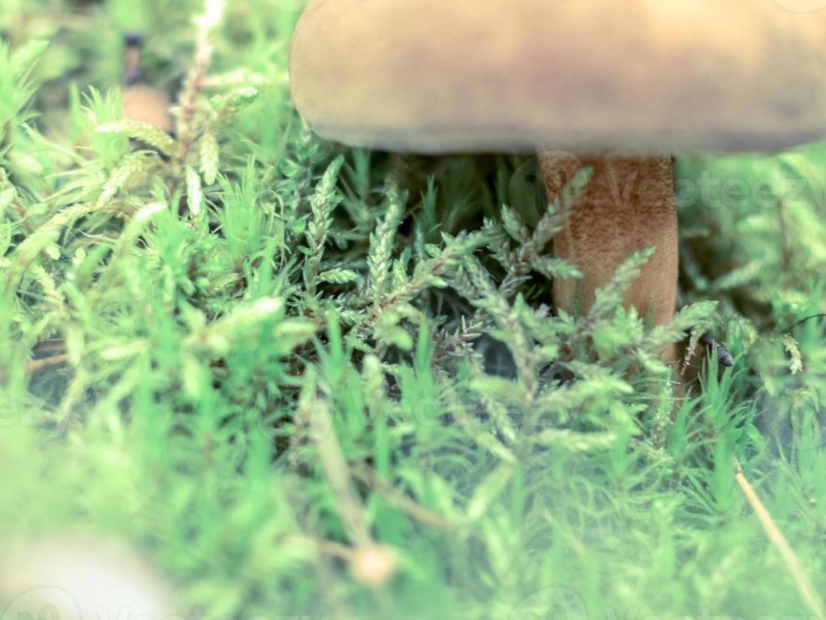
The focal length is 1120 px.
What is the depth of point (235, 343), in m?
0.127
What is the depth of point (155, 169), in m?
0.151
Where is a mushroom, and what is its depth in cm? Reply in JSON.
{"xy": [588, 59], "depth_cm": 11.3}
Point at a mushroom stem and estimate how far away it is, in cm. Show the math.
Pixel: (618, 229)
Edges: (598, 156), (652, 320)
Span in the image = sqrt((652 - 598)^2 + (320 - 156)^2) = 173 px
True span ≈ 2.2 cm
Depth = focal length * true span / span in the image = 1120 * 2.2 / 173 = 14.2 cm
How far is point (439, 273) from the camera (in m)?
0.141
